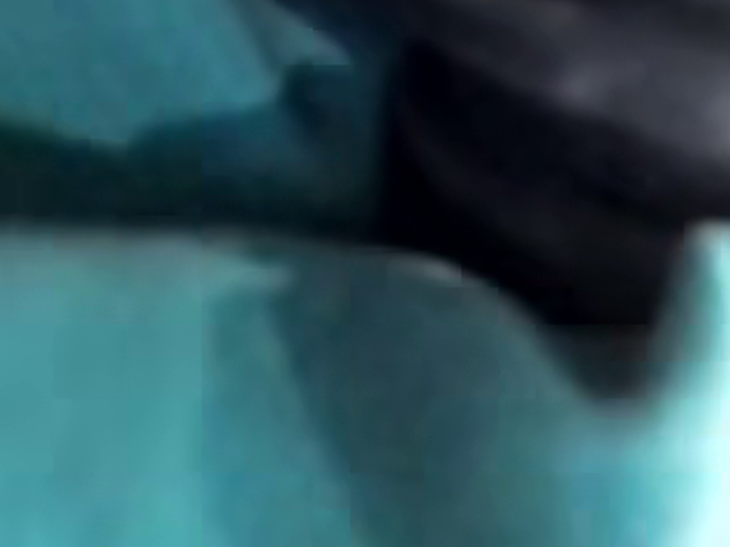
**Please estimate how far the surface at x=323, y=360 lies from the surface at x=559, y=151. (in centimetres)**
2.8 centimeters

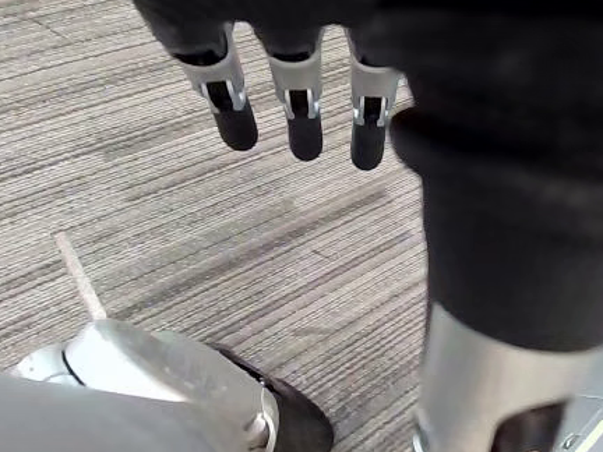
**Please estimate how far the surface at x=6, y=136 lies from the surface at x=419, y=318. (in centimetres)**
54.7 centimeters

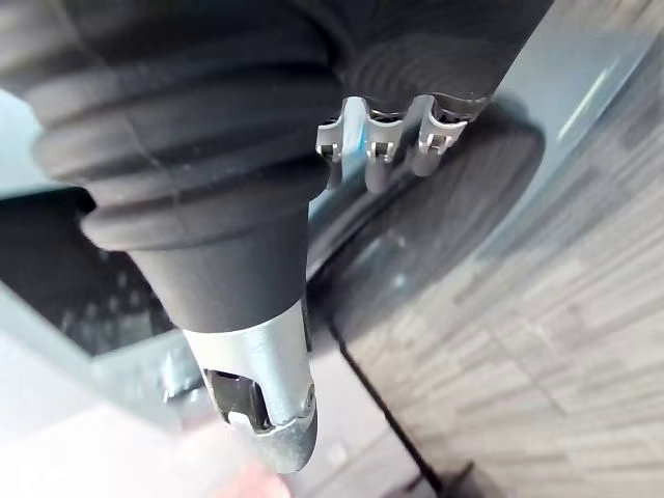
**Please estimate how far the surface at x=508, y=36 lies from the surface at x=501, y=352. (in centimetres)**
99.5 centimeters

